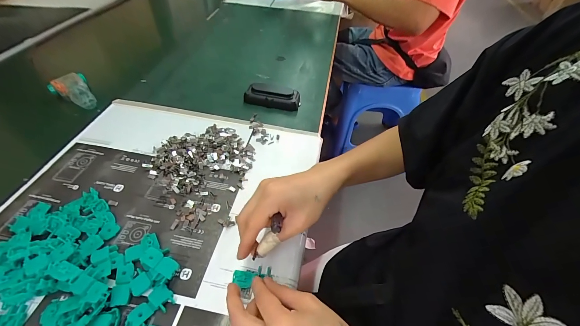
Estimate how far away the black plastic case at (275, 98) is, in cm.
52.1
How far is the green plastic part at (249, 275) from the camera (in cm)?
29.8
